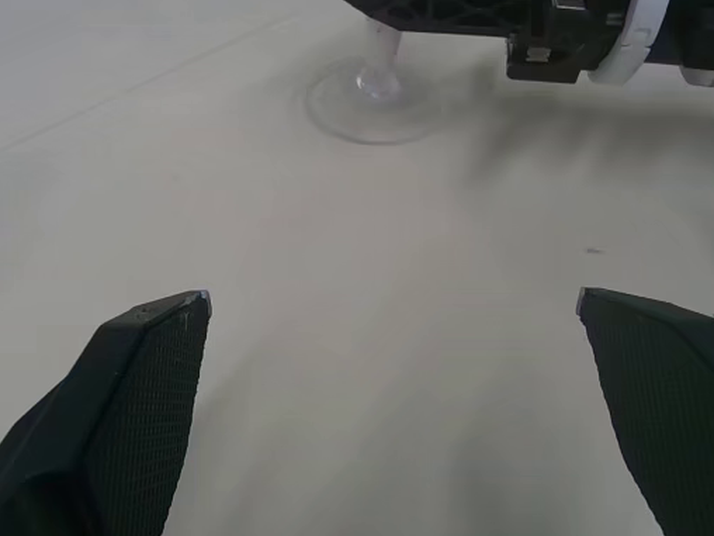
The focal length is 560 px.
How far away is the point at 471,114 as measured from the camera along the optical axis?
265mm

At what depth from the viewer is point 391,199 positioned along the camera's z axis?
218 mm

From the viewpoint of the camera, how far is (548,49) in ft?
0.631

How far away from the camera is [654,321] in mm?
81

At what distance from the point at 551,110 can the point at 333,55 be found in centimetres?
11.9

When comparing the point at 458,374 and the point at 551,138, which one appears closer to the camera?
the point at 458,374

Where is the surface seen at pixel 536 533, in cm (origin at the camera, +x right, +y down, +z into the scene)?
(4.1, 6.1, 12.8)

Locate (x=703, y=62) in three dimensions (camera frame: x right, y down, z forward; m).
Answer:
(0.115, -0.068, 0.182)

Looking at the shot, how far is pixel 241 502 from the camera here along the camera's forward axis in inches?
5.17

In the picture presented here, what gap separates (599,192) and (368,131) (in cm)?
10.2

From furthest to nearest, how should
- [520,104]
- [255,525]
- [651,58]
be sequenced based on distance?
1. [520,104]
2. [651,58]
3. [255,525]

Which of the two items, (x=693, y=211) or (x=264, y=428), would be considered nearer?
(x=264, y=428)

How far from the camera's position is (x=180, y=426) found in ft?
0.283

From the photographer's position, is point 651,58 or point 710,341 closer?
point 710,341

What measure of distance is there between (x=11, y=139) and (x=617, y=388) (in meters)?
0.251

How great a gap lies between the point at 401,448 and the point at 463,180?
0.121 metres

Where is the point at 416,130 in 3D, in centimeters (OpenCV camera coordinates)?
(2.7, -6.3, 25.4)

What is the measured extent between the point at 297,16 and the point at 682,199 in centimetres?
23.6

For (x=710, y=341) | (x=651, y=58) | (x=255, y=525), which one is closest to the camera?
(x=710, y=341)

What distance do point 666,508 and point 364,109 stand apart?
0.727 ft

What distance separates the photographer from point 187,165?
227 mm

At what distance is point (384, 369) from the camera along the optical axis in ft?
0.530

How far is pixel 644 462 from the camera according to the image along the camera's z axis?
8.2 cm
